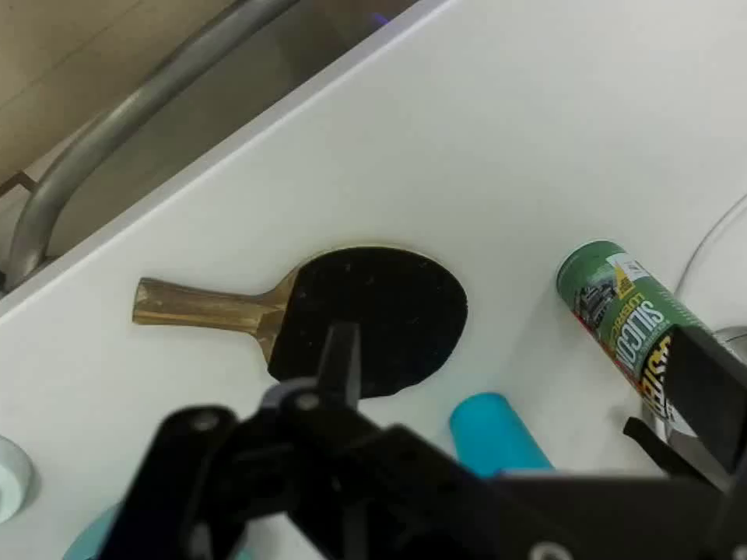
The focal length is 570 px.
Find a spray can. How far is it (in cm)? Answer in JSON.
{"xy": [629, 312], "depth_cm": 40.8}
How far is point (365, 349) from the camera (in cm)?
47.0
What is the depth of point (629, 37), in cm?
38.4
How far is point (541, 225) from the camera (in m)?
0.46
